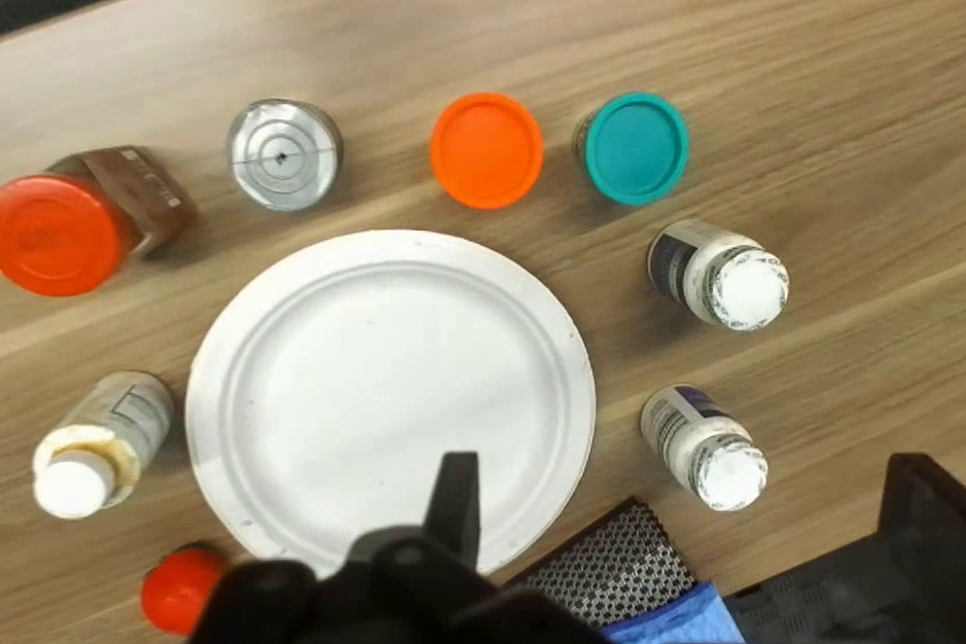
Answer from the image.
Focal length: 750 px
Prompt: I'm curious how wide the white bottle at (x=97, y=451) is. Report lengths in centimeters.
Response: I'd estimate 4.2 centimeters.

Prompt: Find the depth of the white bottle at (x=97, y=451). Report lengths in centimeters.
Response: I'd say 32.4 centimeters.

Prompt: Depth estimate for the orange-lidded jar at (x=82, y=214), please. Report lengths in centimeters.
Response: Around 26.9 centimeters.

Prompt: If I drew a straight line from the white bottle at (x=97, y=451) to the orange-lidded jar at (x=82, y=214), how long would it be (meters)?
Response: 0.109 meters

